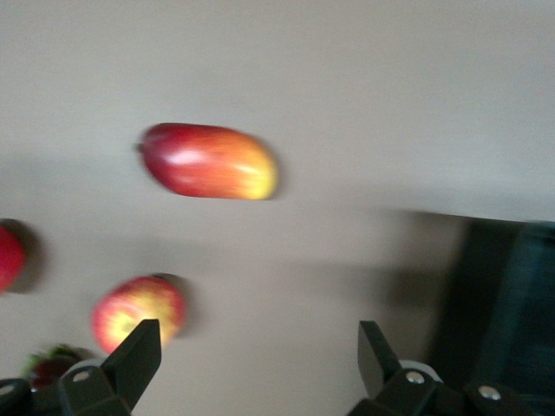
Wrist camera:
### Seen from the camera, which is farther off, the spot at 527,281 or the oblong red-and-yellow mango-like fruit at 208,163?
the spot at 527,281

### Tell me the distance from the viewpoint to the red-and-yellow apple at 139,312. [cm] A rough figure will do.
roughly 29 centimeters

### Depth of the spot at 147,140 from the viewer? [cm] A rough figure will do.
roughly 28 centimeters

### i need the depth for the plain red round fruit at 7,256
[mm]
roughly 318 millimeters

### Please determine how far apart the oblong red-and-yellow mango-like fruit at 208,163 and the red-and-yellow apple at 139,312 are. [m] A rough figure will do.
roughly 0.14 meters

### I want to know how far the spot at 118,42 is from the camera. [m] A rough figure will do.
roughly 0.32 meters

